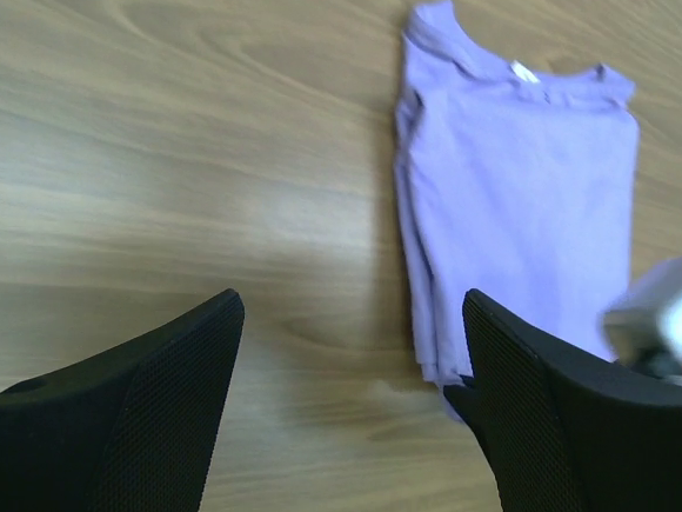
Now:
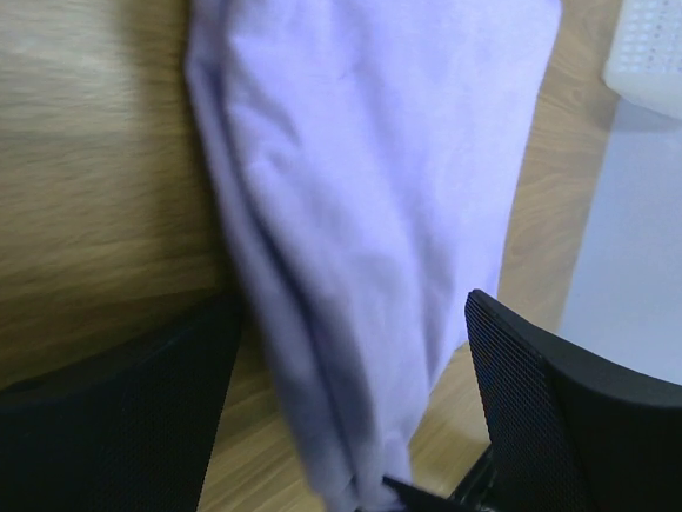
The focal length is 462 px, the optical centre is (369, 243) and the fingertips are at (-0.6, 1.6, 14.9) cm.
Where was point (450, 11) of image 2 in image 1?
[524, 134]
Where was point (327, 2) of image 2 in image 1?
[451, 136]
